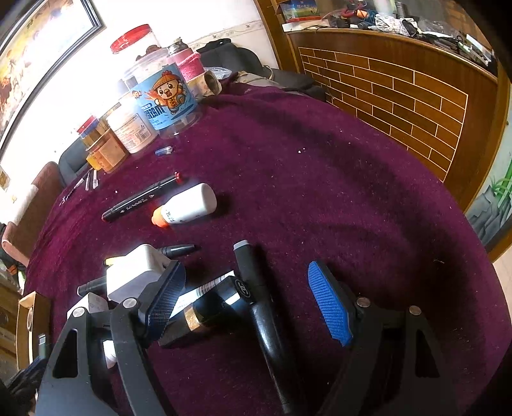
In the picture, if the black pen at pixel column 256, row 288 slid a little to the left, would the sideways gap between the black pen at pixel column 256, row 288 and the black marker at pixel column 140, row 200 widen?
no
Would tapping the black marker at pixel column 140, row 200 from the left move it closer to the middle of the image?
yes
A robot ignoring depth compares the image sizes of the black marker at pixel column 140, row 200 and the black pen at pixel column 256, row 288. Would it overestimate or underestimate the true size of the black marker at pixel column 140, row 200 relative to the black pen at pixel column 256, row 288?
underestimate
Would the white bottle at pixel column 188, row 205 take up less of the picture if it were relocated to the black pen at pixel column 256, row 288's position?
no
